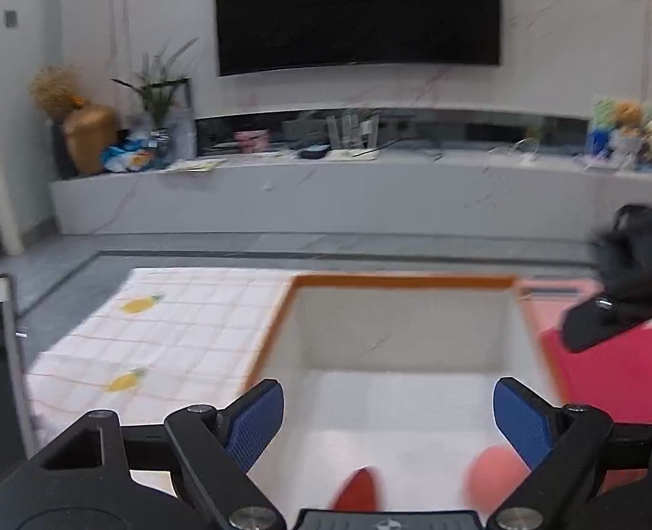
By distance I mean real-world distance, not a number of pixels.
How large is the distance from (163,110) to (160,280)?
151.7 centimetres

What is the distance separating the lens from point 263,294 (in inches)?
24.44

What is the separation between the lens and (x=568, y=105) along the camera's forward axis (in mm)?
1644

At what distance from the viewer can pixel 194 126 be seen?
80.98 inches

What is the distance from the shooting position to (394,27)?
159.6 centimetres

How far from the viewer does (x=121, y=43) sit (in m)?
1.955

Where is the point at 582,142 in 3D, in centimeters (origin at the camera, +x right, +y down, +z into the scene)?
(111.0, -55.4, 171.1)

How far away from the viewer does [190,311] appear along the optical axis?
1.955 feet

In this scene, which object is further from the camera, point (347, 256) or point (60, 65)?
point (60, 65)

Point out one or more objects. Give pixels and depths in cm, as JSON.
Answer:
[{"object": "red plush", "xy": [359, 487], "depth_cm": 31.9}, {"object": "orange-rimmed box", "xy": [403, 282], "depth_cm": 40.6}]

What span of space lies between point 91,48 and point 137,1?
379mm

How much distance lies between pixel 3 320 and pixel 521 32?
6.269ft

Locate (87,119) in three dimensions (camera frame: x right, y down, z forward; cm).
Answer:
(-119.5, -71.4, 194.3)

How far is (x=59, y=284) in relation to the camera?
1.693 metres

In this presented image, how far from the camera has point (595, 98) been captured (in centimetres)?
159.7

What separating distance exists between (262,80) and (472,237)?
114.1cm

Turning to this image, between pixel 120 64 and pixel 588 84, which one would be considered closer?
pixel 588 84
